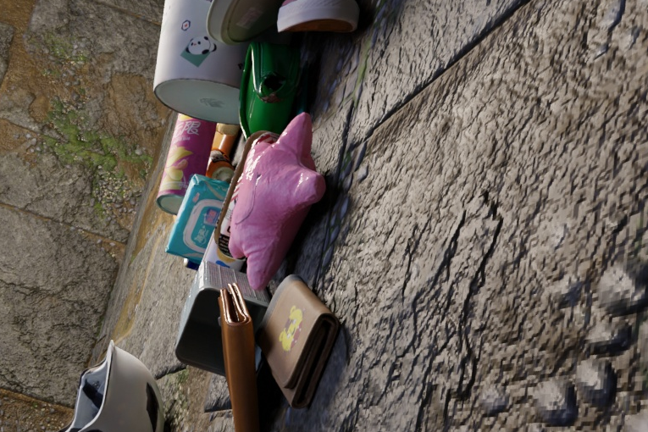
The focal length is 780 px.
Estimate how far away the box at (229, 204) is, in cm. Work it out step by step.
Edge pixels: (262, 131), (224, 263)
Physical size ~ 17.3 cm
Size in the image = sqrt((262 - 224)**2 + (263 - 131)**2) = 137 px
Distance = focal length * physical size / size in the image = 780 * 17.3 / 137 = 98.5 cm
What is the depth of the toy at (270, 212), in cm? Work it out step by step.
Edge pixels: (312, 122), (231, 255)
Physical size ~ 16.9 cm
Size in the image = sqrt((312 - 231)**2 + (255 - 122)**2) = 156 px
Distance = focal length * physical size / size in the image = 780 * 16.9 / 156 = 84.5 cm
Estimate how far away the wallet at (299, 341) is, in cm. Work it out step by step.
Edge pixels: (289, 275), (300, 408)
Physical size ~ 11.8 cm
Size in the image = sqrt((300 - 289)**2 + (408 - 275)**2) = 133 px
Distance = focal length * physical size / size in the image = 780 * 11.8 / 133 = 69.2 cm
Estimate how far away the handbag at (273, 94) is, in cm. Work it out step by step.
Edge pixels: (265, 41), (248, 136)
Physical size ~ 12.6 cm
Size in the image = sqrt((265 - 248)**2 + (136 - 41)**2) = 97 px
Distance = focal length * physical size / size in the image = 780 * 12.6 / 97 = 101.3 cm
